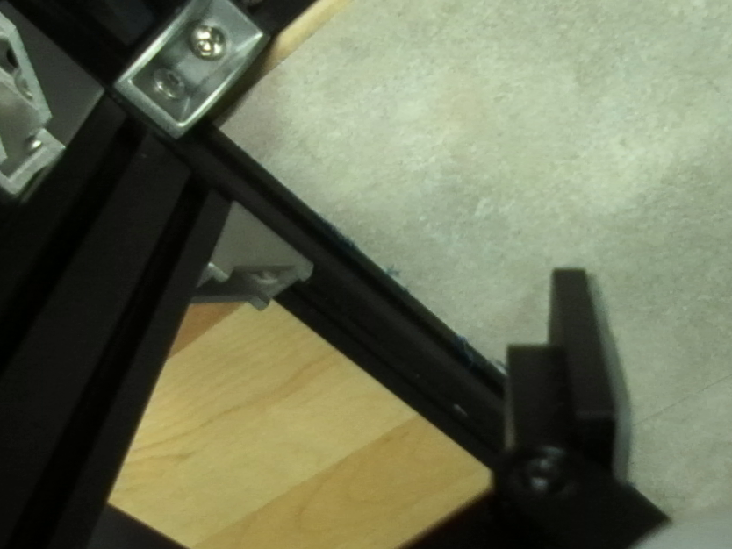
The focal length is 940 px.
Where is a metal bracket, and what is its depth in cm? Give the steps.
Location: (204, 46)
Opposite edges: (146, 113), (241, 9)
Span in the image = √((241 − 146)² + (113 − 9)²) = 141 px
Actual span ≈ 3.4 cm
Depth = focal length × actual span / span in the image = 940 × 3.4 / 141 = 22.7 cm
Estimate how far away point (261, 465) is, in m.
0.34
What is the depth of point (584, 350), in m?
0.12
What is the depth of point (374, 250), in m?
0.28
